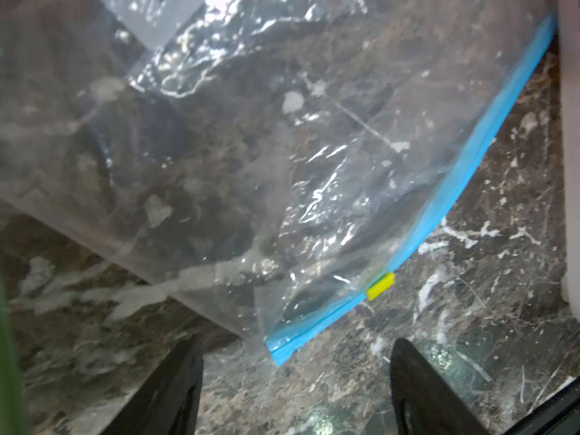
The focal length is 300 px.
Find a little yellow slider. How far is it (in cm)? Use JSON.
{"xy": [379, 284], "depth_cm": 12.7}
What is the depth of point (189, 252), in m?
0.108
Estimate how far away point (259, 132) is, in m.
0.113
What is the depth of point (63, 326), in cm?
9.7
